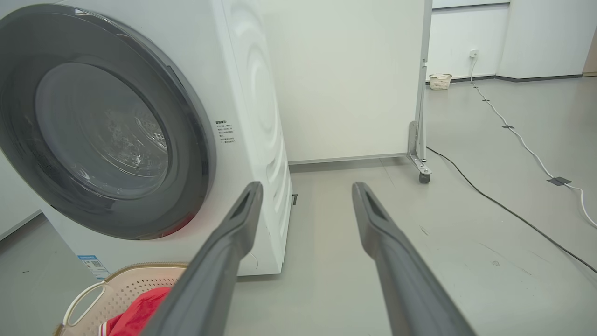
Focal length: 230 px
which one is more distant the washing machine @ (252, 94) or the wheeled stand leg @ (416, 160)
The wheeled stand leg, it's more distant.
